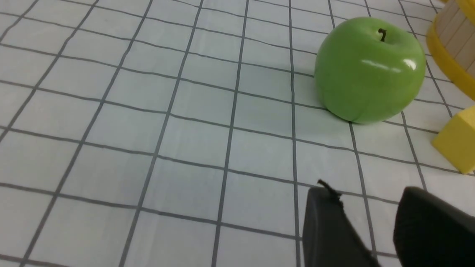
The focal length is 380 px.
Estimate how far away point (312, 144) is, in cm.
27.9
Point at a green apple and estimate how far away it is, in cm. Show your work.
Position in the image: (371, 59)
Edges: (318, 50), (417, 93)
Size in pixels = √((417 − 318)² + (93 − 50)²) = 108 px
Real size ≈ 7.6 cm
Distance = focal length × real size / size in pixels = 380 × 7.6 / 108 = 26.7 cm
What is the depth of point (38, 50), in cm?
29.5
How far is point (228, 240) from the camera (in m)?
0.217
